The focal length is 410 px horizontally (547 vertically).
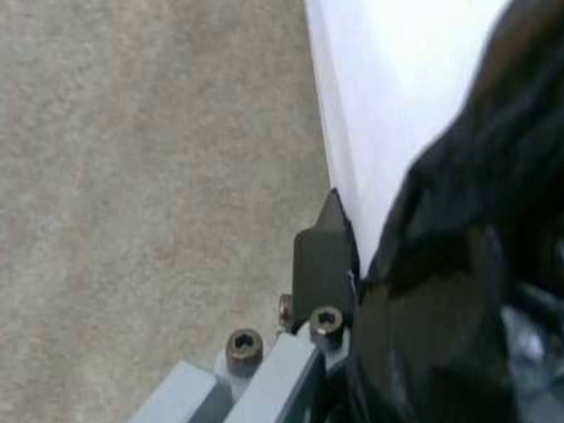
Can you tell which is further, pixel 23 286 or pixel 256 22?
pixel 256 22

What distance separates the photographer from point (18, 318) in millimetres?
265

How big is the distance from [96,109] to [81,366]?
0.414 ft

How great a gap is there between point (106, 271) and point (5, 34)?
0.407ft

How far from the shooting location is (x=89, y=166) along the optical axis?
27.8cm

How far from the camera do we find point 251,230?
0.318 meters

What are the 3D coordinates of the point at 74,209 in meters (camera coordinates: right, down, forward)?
(-0.133, -0.001, 0.275)

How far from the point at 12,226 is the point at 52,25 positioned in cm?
9.7

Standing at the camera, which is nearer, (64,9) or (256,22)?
(64,9)

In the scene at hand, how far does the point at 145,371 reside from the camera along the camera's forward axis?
290 millimetres

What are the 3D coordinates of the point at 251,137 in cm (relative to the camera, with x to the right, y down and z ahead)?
(-2.2, -4.2, 31.9)

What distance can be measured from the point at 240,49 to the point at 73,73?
114mm

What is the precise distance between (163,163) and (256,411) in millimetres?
239

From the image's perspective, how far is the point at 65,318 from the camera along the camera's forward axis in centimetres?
27.3

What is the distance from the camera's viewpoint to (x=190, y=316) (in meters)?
0.300

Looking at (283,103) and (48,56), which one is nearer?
(48,56)

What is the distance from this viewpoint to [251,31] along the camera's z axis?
320 millimetres

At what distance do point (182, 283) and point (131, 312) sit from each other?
3.6 centimetres

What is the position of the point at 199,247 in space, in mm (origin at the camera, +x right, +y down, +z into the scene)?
(-59, 20, 303)

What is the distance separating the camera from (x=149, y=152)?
0.953 ft

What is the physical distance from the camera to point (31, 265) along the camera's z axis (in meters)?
0.267
